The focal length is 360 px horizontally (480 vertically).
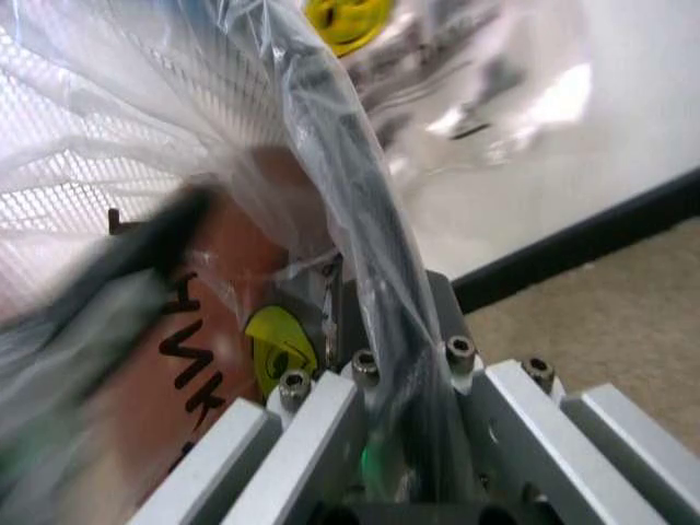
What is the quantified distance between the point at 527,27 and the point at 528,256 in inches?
9.23

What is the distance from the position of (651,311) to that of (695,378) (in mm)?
66

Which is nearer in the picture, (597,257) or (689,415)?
(689,415)

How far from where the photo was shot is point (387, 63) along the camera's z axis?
0.359 meters

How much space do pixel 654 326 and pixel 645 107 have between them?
170 millimetres

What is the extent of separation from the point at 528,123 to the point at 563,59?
1.94 inches

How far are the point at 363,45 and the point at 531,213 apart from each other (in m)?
0.254

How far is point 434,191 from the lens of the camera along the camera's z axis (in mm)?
442

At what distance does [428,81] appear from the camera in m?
0.352

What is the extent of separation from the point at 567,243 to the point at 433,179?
18.0cm

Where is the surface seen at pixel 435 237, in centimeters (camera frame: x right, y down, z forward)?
(12.0, -2.8, 47.4)

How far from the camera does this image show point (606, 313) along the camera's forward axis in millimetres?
406

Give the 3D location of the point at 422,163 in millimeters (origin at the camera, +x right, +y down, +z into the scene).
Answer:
(89, -88, 411)

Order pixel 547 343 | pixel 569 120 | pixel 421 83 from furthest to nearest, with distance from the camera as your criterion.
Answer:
1. pixel 547 343
2. pixel 421 83
3. pixel 569 120

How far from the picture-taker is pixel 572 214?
42.8 cm

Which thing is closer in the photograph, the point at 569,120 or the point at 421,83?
the point at 569,120

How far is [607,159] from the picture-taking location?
15.32 inches

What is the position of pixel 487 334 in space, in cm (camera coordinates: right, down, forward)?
(19.3, 7.0, 48.4)

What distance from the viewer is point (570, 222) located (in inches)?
17.07

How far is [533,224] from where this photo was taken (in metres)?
0.443

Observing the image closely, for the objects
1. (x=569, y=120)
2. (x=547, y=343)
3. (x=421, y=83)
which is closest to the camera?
(x=569, y=120)

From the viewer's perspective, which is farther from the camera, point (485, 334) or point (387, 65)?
point (485, 334)

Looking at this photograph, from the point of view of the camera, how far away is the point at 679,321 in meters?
0.360
